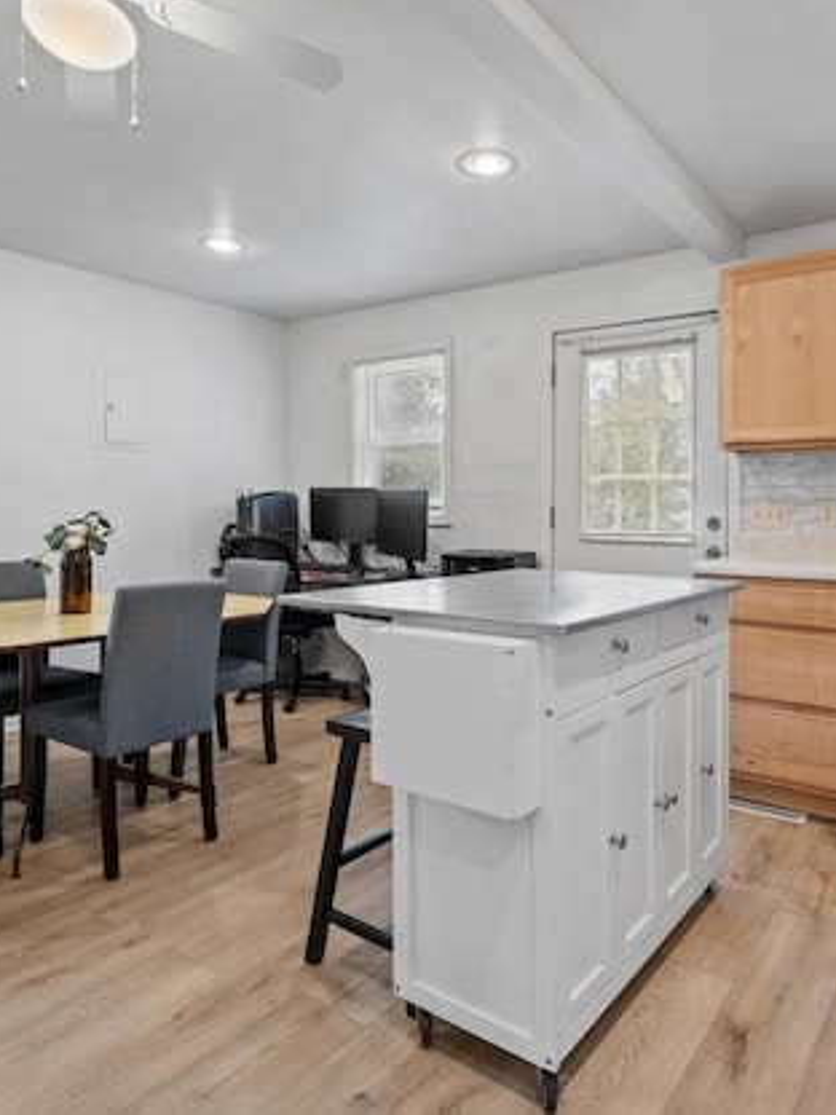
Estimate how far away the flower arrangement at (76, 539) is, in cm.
300.4
